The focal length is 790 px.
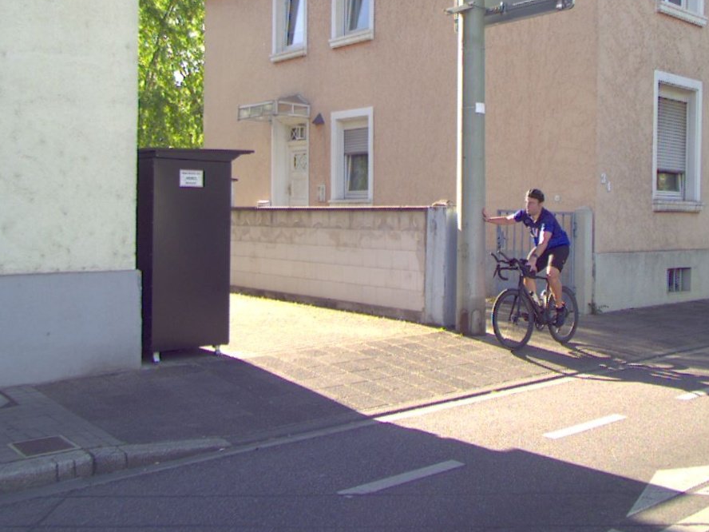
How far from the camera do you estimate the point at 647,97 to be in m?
13.0

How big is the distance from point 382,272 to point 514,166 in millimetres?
3815

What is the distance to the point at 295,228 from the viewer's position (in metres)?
12.3

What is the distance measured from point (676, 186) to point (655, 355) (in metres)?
5.97

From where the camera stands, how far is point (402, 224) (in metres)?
10.5

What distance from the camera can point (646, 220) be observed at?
13.2 metres

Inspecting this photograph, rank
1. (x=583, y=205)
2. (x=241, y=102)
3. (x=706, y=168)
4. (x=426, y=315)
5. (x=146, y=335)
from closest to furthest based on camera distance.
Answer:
(x=146, y=335) < (x=426, y=315) < (x=583, y=205) < (x=706, y=168) < (x=241, y=102)

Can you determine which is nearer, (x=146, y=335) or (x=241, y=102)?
(x=146, y=335)

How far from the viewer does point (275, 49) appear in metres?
18.2

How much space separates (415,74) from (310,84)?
325 centimetres

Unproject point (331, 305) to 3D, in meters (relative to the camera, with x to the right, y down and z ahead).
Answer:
(-0.34, 0.54, 11.49)

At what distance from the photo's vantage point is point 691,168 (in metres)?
14.5

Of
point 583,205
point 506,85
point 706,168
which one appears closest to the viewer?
point 583,205

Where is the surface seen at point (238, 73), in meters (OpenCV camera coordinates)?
(-2.90, -4.61, 19.46)

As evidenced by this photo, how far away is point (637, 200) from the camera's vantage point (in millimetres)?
12870

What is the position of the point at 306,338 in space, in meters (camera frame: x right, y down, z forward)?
(-0.54, 0.76, 8.71)

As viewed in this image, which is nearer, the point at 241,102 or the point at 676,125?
the point at 676,125

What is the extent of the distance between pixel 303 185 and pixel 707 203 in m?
8.51

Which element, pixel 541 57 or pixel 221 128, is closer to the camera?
pixel 541 57

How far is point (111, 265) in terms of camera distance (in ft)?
23.1

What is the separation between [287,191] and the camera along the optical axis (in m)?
18.5

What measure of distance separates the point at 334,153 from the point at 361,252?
6.05 meters

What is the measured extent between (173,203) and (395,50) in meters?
8.94
